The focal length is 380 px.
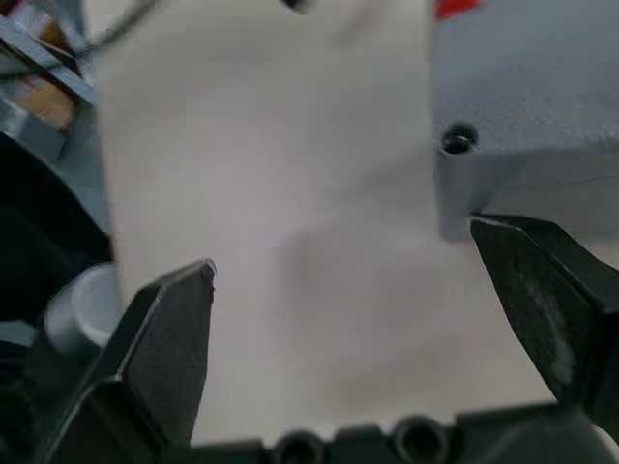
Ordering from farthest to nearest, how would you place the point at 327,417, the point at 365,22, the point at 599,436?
1. the point at 365,22
2. the point at 327,417
3. the point at 599,436

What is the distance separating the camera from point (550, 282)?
0.069 m

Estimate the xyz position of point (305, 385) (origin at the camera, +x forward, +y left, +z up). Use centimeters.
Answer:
(12.1, 0.1, -5.0)

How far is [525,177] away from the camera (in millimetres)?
86

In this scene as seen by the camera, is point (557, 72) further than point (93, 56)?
No

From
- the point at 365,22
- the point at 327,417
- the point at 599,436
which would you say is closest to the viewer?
the point at 599,436

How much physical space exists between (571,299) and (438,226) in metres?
0.067

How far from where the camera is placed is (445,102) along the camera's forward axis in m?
0.085

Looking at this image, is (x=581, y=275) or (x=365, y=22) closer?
(x=581, y=275)

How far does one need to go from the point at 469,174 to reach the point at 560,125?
2.0 cm

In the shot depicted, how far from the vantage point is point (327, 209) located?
0.478ft

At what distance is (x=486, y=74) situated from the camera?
0.286ft

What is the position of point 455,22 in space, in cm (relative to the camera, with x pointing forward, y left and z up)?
(9.7, -3.8, 5.4)

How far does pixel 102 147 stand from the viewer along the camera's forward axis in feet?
0.633

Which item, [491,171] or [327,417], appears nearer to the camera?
[491,171]

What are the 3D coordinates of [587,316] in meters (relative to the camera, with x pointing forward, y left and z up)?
(0.060, -0.045, -0.014)

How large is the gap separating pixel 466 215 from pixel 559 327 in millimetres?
41

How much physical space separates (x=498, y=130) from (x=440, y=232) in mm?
55

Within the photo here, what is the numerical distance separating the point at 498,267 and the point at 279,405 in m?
0.077

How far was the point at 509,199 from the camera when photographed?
0.093 m

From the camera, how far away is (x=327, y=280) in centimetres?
13.4

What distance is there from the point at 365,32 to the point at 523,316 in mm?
148

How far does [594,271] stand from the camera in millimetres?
65
